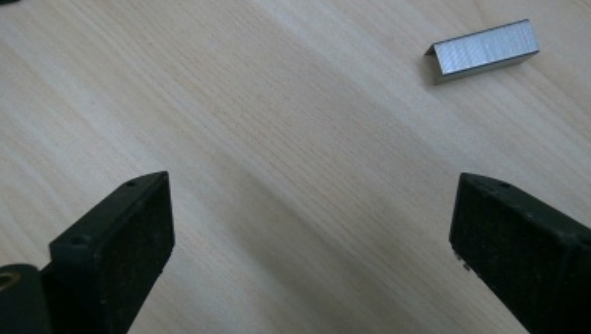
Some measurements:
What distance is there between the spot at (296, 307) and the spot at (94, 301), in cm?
around 8.0 cm

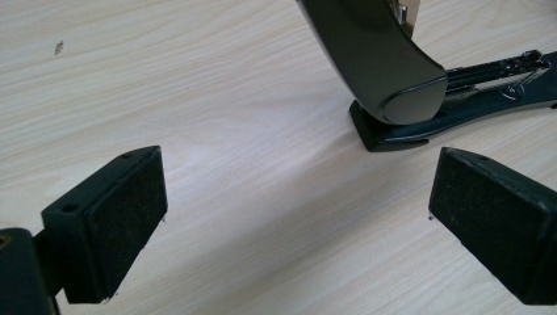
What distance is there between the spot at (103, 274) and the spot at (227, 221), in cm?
around 13.1 cm

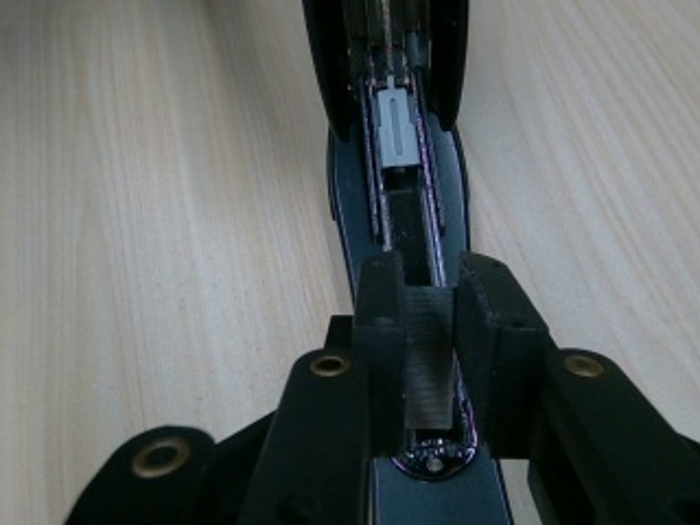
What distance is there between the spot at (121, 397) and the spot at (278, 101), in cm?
around 13.4 cm

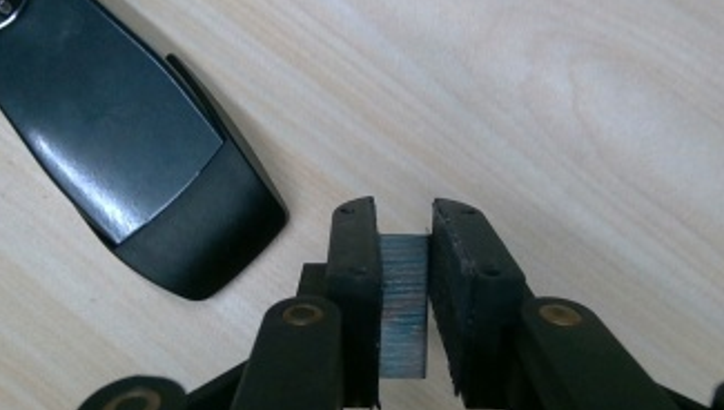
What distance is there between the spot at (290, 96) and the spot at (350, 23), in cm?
around 2.9 cm

